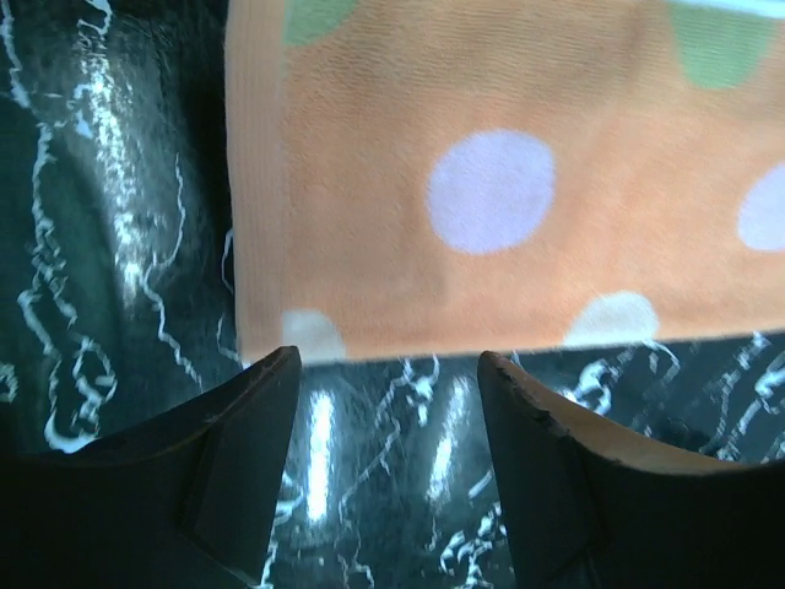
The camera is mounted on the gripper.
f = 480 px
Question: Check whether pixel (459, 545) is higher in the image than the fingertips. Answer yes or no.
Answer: no

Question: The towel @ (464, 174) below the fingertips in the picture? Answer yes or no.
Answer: no

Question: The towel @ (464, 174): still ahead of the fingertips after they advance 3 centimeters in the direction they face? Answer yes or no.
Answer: yes

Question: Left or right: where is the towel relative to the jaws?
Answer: right

